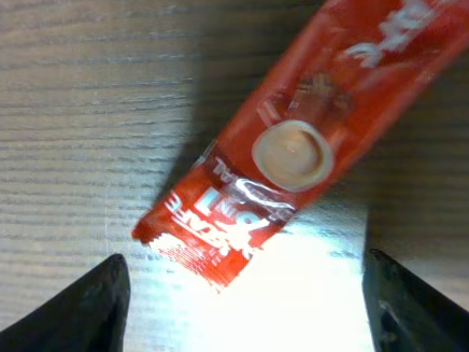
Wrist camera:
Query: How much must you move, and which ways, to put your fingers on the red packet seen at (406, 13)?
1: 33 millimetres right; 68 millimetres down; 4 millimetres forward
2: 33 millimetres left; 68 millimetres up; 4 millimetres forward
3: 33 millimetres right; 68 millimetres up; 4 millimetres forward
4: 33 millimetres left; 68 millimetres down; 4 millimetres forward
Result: 3
